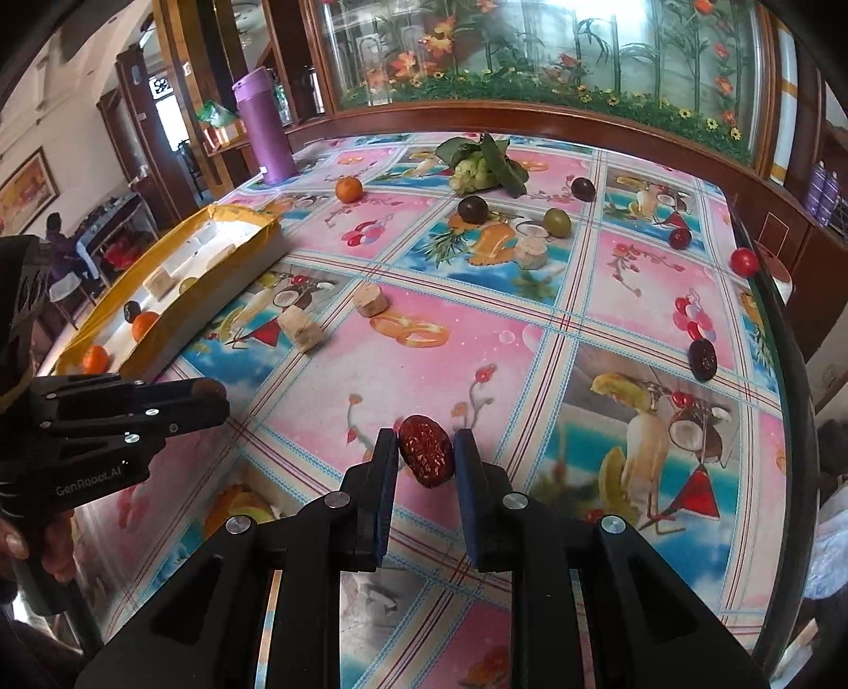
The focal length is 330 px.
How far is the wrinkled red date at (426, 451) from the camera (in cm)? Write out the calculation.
Real size ≈ 2.9 cm
Opposite edges: (413, 414), (439, 485)
Size in the image = √((439 - 413)² + (485 - 414)²) = 76 px
Depth = focal length × real size / size in the image = 330 × 2.9 / 76 = 12.6 cm
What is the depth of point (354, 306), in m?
0.223
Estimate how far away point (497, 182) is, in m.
0.313
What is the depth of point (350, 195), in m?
0.336
